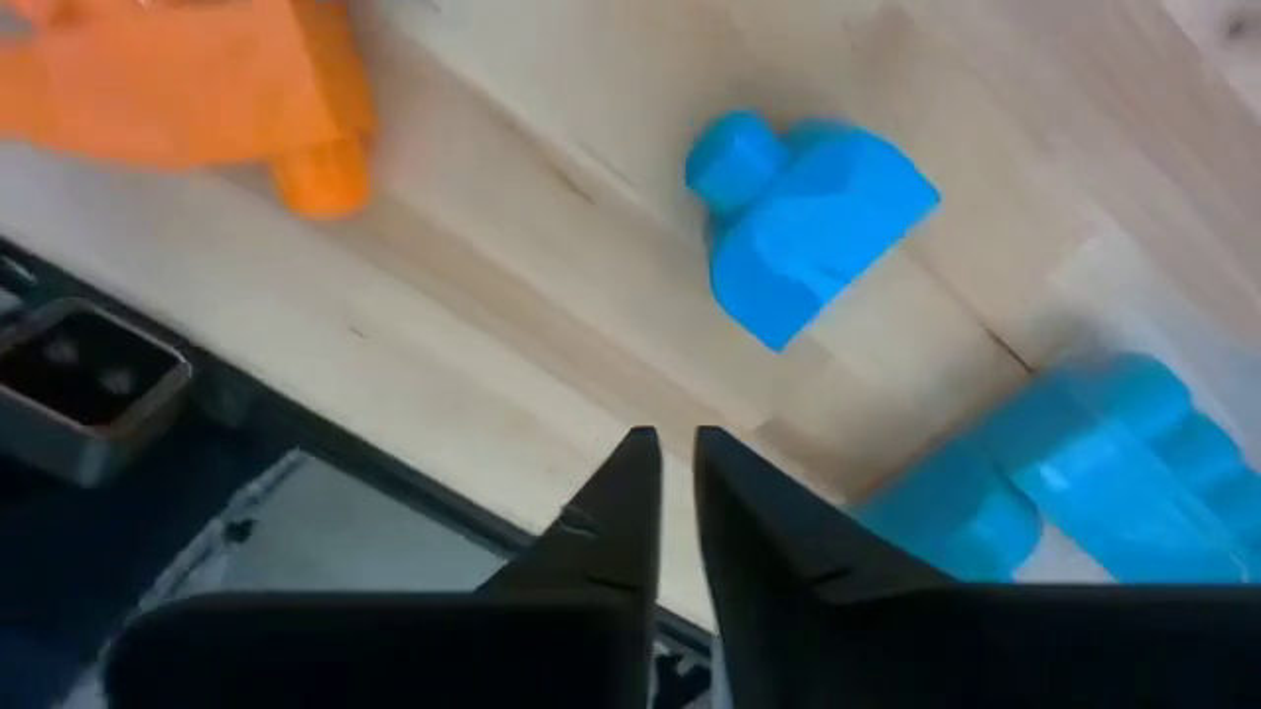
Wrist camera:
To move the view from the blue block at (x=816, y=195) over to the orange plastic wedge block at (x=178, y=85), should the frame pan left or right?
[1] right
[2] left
2
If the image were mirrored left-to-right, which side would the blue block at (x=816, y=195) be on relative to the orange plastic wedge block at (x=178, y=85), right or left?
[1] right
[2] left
2
